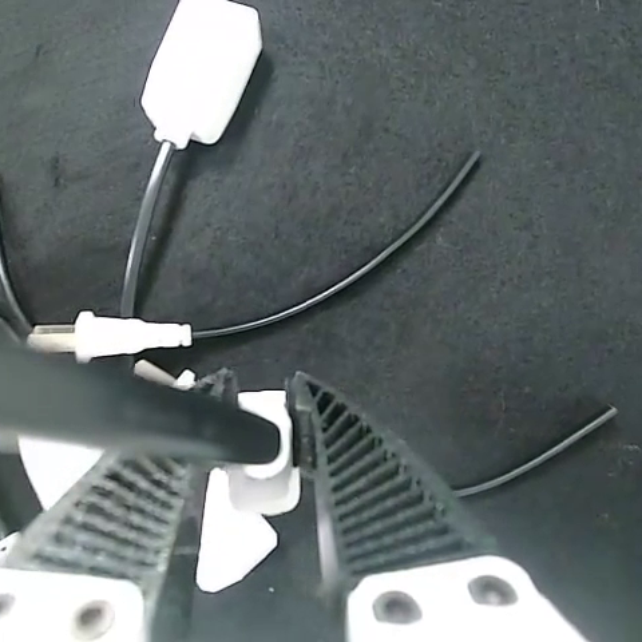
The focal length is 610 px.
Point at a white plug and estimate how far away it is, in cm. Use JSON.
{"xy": [209, 50], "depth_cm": 22.0}
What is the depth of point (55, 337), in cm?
21.0
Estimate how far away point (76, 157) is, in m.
0.239
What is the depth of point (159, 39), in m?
0.248
